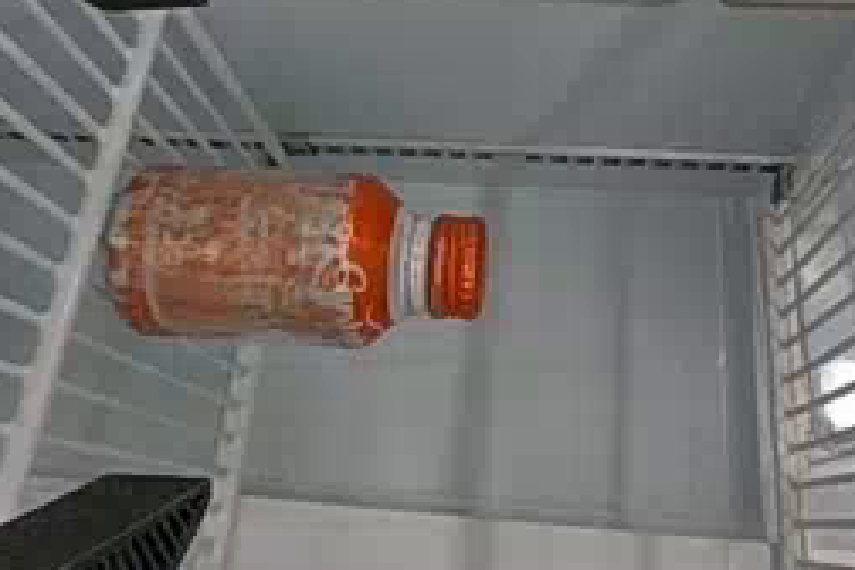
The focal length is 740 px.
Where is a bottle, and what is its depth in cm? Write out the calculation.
Location: (249, 252)
Edge pixels: (106, 247), (482, 268)
Apparent size = √((482 - 106)² + (268 - 247)²) = 377 px
Real size ≈ 12.9 cm
Depth = focal length · real size / apparent size = 740 · 12.9 / 377 = 25.3 cm
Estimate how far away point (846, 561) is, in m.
0.293
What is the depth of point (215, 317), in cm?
25.3
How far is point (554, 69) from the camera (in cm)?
33.6
